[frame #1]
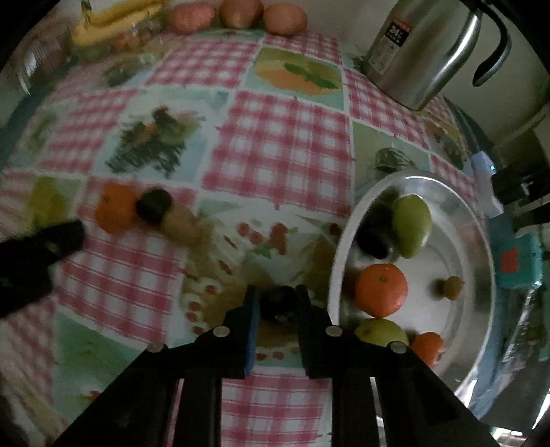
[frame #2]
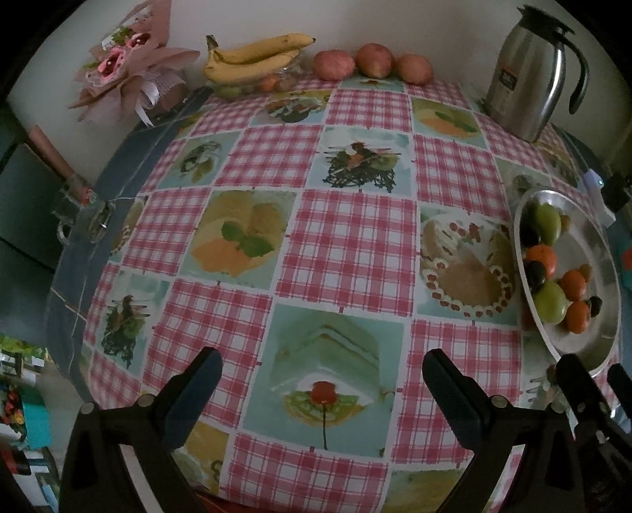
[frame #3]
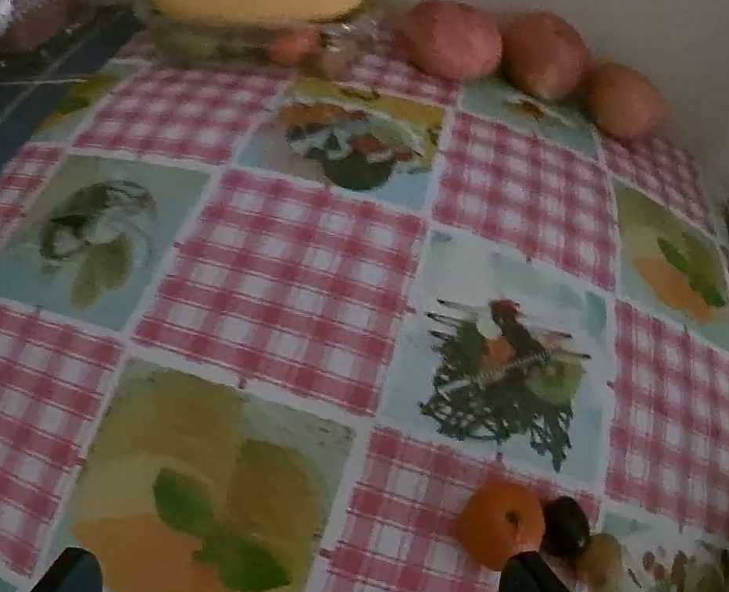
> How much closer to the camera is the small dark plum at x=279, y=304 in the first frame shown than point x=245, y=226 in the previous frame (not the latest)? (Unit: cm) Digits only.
13.4
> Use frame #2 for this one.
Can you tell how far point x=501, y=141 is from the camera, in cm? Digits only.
25.6
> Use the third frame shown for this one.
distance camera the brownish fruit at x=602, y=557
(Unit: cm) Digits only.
17.0
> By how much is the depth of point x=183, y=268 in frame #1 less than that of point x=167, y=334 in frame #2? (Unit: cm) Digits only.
7.3
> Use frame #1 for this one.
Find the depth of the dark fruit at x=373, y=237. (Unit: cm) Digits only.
14.9
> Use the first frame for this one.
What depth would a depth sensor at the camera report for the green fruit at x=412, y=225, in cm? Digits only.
14.3
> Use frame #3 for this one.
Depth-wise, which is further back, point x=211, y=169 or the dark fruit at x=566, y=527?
point x=211, y=169
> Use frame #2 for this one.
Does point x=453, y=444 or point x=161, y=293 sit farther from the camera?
point x=161, y=293
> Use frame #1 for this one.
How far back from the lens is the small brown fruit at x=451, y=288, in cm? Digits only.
14.9
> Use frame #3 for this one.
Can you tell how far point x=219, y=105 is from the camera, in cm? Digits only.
31.1
